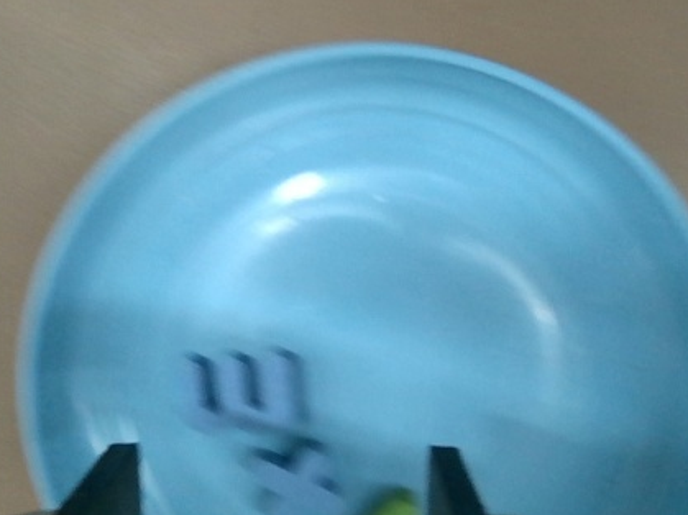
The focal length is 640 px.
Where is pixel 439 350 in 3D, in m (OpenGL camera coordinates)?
(0.029, -0.028, -0.196)

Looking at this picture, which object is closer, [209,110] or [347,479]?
[209,110]

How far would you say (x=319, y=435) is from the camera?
0.657ft

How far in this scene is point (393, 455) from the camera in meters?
0.200

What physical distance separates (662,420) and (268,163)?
0.136m

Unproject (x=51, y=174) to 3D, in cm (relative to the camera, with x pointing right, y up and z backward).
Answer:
(-9.4, 2.7, -20.0)

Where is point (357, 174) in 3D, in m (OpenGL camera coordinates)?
(0.004, 0.025, -0.189)

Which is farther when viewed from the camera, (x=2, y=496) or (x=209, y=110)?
(x=2, y=496)

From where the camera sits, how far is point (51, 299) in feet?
0.591

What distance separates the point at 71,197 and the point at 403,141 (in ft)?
0.349

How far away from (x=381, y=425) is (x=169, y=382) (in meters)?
0.068

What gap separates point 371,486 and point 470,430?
3.6 centimetres

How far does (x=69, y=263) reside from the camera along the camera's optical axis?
0.181m

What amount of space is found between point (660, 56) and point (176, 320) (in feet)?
0.542

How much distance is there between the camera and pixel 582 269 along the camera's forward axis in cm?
18.6

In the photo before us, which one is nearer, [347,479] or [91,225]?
[91,225]

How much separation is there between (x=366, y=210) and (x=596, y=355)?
80 millimetres

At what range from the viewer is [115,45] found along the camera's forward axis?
19.4cm

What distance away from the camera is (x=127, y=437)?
197mm

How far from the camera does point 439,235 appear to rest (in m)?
0.191

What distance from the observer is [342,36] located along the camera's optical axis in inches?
7.54
